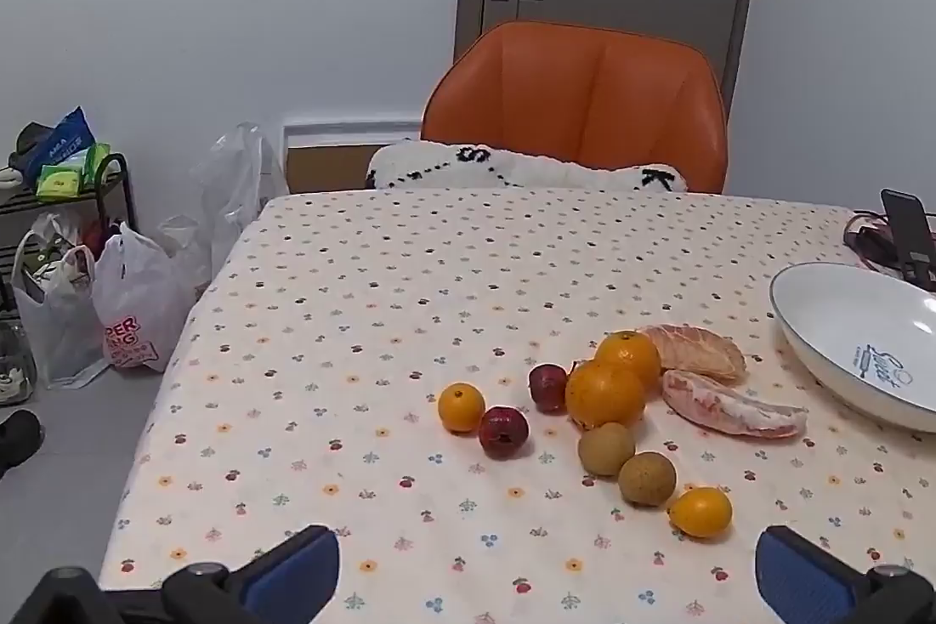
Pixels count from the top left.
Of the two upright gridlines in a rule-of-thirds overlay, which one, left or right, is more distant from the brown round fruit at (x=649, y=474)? left
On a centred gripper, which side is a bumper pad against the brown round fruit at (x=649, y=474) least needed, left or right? left
